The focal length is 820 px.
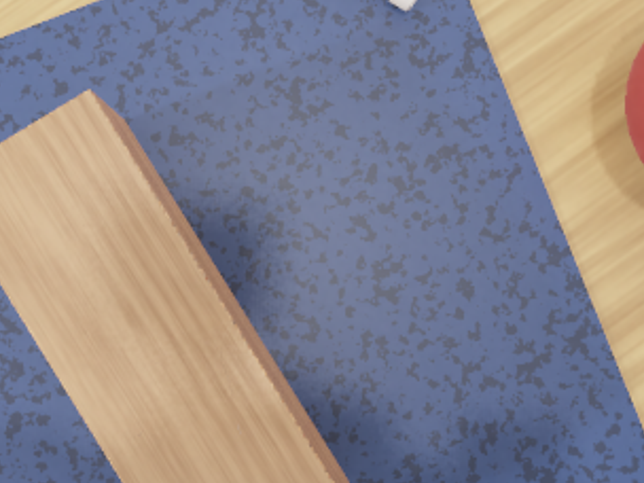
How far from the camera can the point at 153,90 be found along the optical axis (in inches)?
9.82

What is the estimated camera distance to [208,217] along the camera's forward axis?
0.250 m

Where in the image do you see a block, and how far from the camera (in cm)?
(157, 359), 19.8 cm

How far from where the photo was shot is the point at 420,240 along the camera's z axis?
0.255m

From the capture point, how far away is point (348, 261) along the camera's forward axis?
25.3cm
